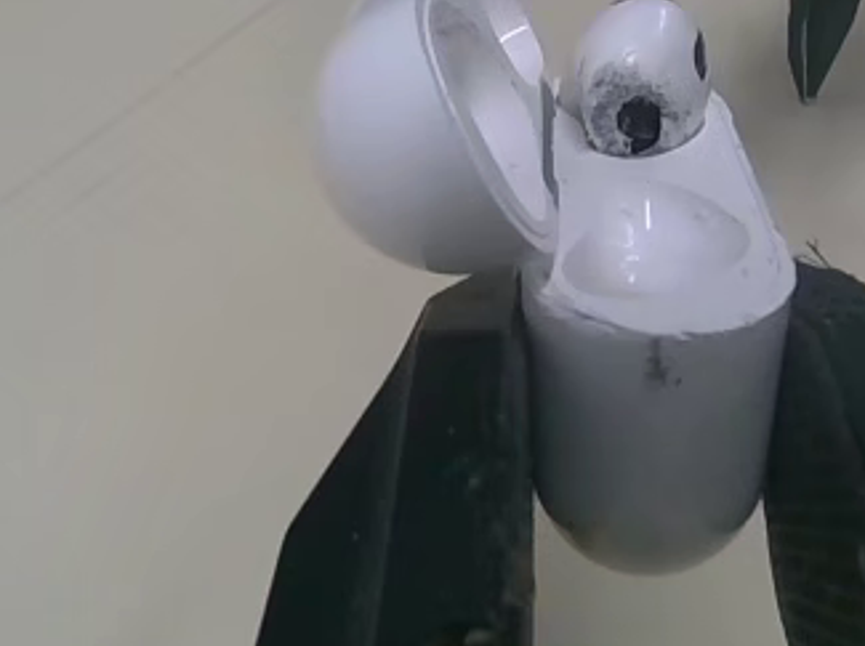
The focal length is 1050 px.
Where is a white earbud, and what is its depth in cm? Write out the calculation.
Location: (640, 89)
Opposite edges: (573, 75), (706, 75)
Span in pixels = 706 - 573 = 133 px
Actual span ≈ 1.1 cm
Distance = focal length × actual span / span in pixels = 1050 × 1.1 / 133 = 8.7 cm
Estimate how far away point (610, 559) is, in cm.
8.5
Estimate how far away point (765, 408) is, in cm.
7.8
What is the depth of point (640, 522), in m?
0.081
